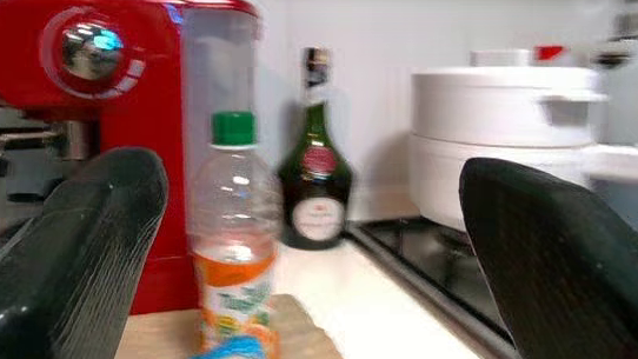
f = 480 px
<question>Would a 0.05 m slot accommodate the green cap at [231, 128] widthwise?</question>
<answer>yes</answer>
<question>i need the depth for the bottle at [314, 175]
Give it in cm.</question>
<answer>roughly 55.5 cm</answer>
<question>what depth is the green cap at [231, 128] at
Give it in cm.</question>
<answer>roughly 28.7 cm</answer>
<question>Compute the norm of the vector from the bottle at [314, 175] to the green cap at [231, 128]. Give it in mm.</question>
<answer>roughly 283 mm</answer>
